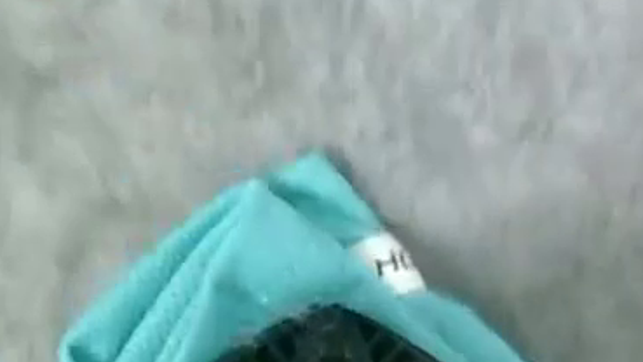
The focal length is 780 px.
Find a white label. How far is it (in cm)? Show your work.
Pixel: (389, 261)
Edges: (366, 237), (420, 291)
Size in the image = √((420 - 366)² + (291 - 237)²) = 76 px
Real size ≈ 1.2 cm
Depth = focal length × real size / size in the image = 780 × 1.2 / 76 = 12.3 cm
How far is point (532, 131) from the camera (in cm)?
12.2
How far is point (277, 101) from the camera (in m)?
0.118
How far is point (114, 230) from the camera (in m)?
0.119
